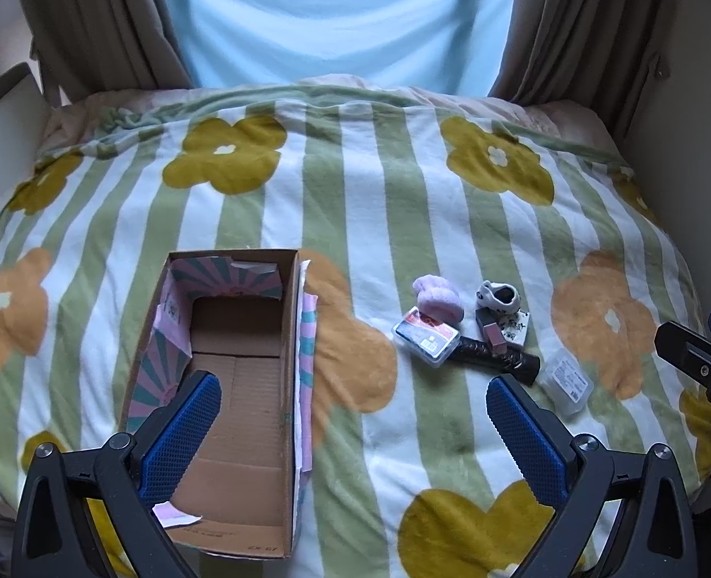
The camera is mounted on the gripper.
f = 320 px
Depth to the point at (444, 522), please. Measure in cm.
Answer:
That's 26.6 centimetres.
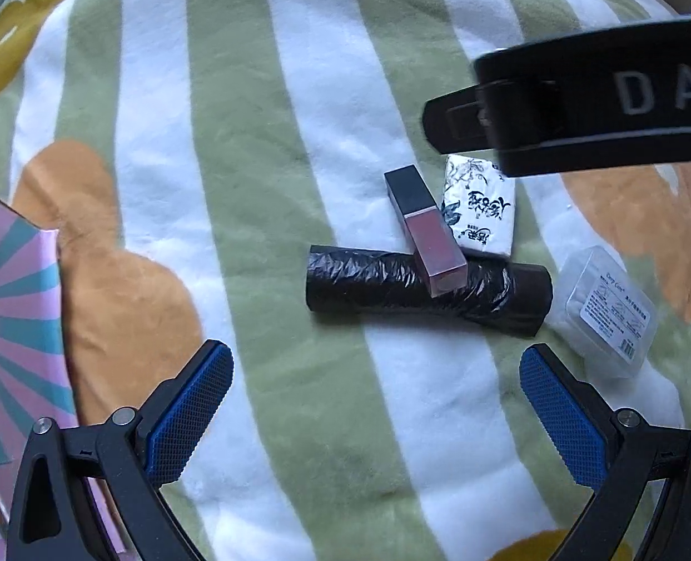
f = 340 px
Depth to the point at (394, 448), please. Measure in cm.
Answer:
That's 18.0 centimetres.
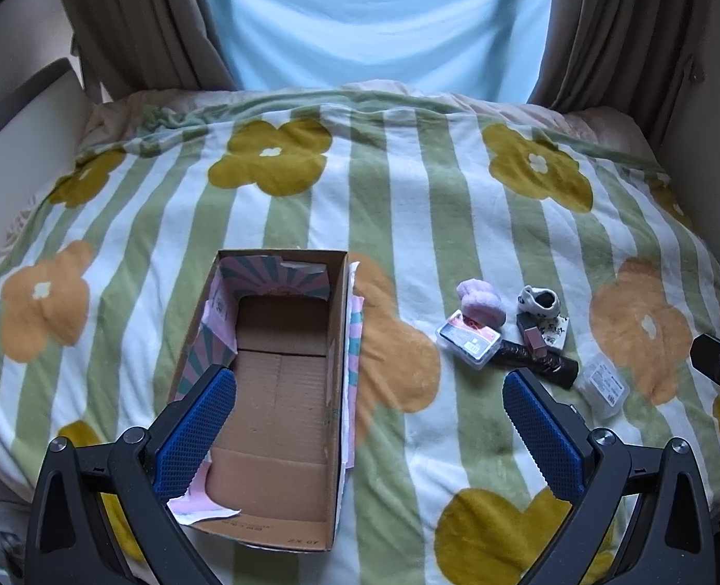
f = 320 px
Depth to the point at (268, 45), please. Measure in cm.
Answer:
That's 78.2 centimetres.
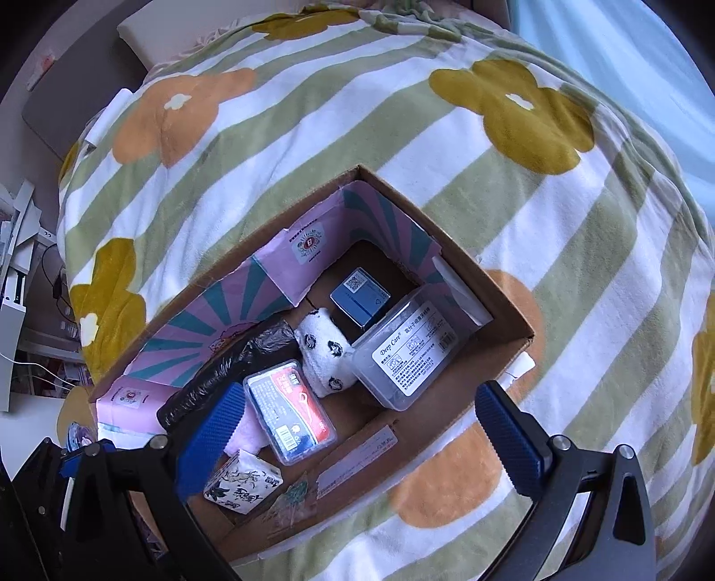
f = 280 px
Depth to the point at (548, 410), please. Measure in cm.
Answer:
That's 20.9 centimetres.
